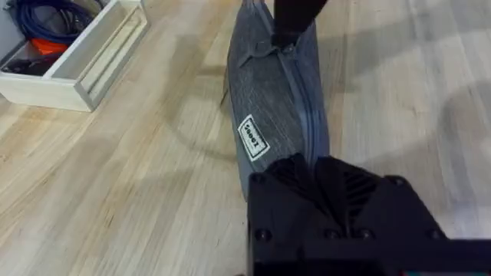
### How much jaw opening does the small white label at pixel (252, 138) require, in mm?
approx. 19 mm

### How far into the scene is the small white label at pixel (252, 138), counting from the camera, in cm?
approx. 23.4 cm

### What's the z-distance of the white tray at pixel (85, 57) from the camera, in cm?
approx. 34.5 cm

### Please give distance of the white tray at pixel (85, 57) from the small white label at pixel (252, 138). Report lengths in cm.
approx. 25.2 cm

